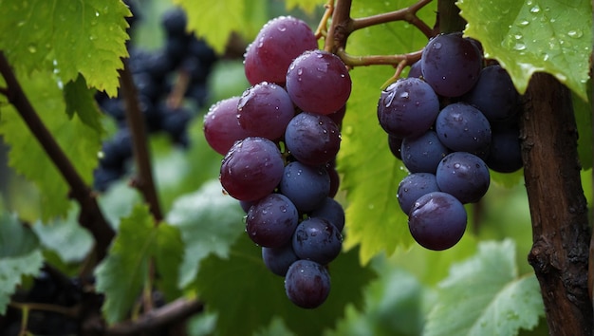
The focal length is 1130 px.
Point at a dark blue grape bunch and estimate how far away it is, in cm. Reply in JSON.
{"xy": [450, 135], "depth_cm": 38.9}
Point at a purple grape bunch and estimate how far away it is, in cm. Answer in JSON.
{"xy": [286, 153], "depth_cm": 40.3}
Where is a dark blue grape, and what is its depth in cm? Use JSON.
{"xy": [407, 107], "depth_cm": 39.0}
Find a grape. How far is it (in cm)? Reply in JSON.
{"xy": [278, 48], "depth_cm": 41.3}
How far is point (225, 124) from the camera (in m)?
0.416
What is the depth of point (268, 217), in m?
0.389
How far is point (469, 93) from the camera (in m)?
0.404
